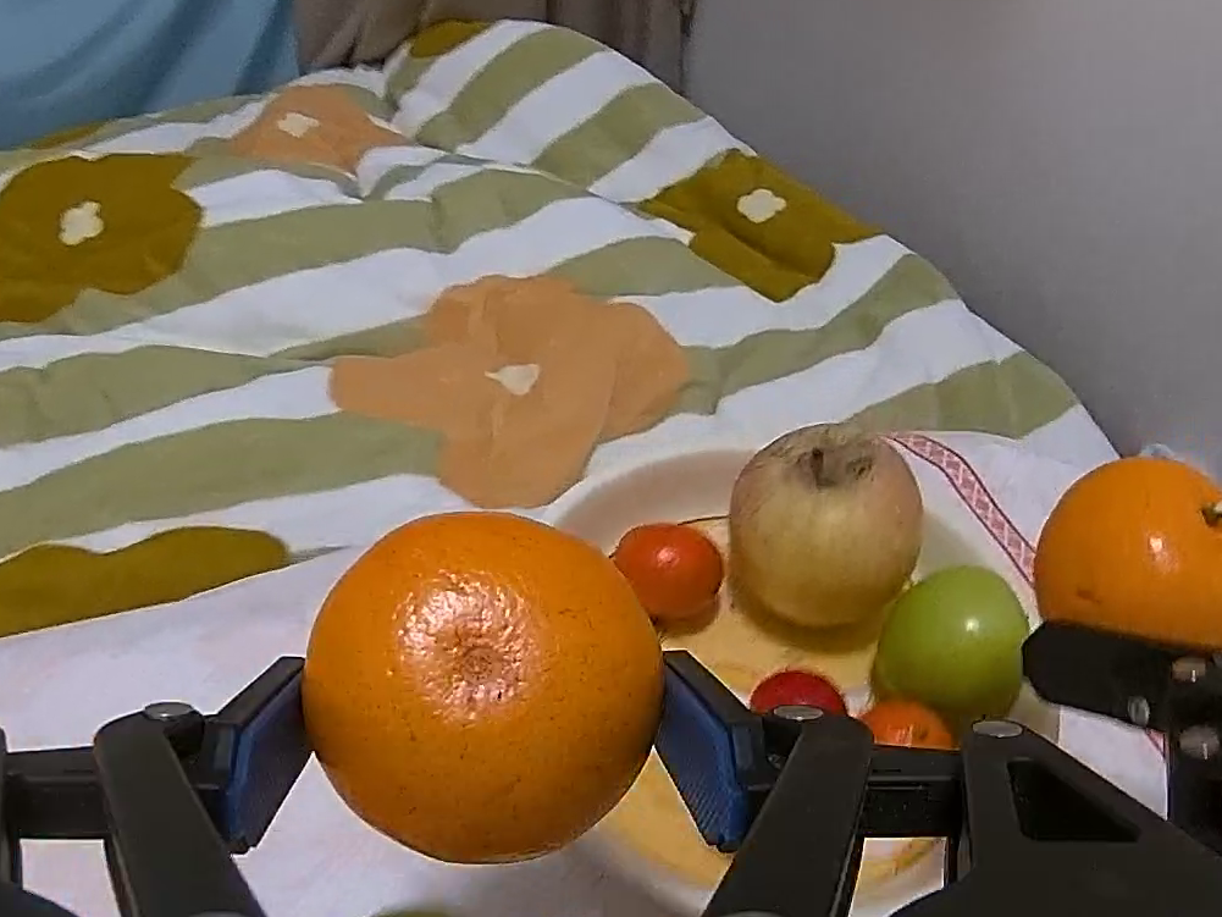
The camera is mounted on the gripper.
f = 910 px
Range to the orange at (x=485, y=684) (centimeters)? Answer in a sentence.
In this image, the depth of the orange at (x=485, y=684) is roughly 12.5 cm.
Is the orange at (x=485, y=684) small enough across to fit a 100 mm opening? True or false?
true
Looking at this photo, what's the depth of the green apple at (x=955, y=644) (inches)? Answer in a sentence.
From the viewpoint of this photo, the green apple at (x=955, y=644) is 10.3 in away.
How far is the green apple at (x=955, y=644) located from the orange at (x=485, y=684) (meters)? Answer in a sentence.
In the real scene, the green apple at (x=955, y=644) and the orange at (x=485, y=684) are separated by 0.205 m, point to point.
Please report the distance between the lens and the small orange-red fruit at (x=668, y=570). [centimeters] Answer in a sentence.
Measured from the camera, the small orange-red fruit at (x=668, y=570) is 30.7 cm away.
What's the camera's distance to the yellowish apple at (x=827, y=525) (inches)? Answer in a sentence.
The yellowish apple at (x=827, y=525) lies at roughly 11.1 in from the camera.
